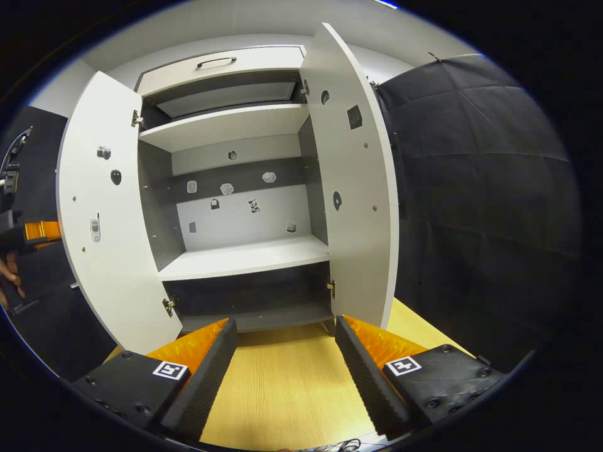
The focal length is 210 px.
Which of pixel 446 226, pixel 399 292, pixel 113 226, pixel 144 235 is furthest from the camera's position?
pixel 399 292

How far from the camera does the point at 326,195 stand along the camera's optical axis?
1.485ft

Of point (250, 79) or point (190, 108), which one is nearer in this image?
point (250, 79)

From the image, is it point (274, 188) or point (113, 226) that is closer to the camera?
point (113, 226)

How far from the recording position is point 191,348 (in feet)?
0.29

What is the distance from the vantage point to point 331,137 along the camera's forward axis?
1.160ft

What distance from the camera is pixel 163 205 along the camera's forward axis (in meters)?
0.55

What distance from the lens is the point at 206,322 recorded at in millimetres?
531

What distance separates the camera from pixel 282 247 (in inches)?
25.05

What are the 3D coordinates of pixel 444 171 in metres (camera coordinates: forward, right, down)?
(0.753, 0.691, -0.299)

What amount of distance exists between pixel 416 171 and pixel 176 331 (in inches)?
51.16

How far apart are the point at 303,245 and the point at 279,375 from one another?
1.519 feet

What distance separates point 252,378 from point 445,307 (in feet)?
3.20

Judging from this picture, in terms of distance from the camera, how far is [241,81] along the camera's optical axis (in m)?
0.44

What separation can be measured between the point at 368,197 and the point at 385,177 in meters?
0.06

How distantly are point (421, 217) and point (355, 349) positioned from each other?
1.04m

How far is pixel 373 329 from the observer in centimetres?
11.8

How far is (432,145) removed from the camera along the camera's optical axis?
774 millimetres

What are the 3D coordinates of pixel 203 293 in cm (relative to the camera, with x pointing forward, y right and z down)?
(72.6, -40.4, 32.1)

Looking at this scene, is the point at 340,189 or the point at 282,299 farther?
the point at 282,299

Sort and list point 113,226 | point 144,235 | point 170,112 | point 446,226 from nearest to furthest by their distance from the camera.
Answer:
1. point 113,226
2. point 144,235
3. point 170,112
4. point 446,226

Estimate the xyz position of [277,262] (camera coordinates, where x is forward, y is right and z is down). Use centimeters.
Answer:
(50.9, -6.0, 10.6)

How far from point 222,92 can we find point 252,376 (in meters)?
1.01
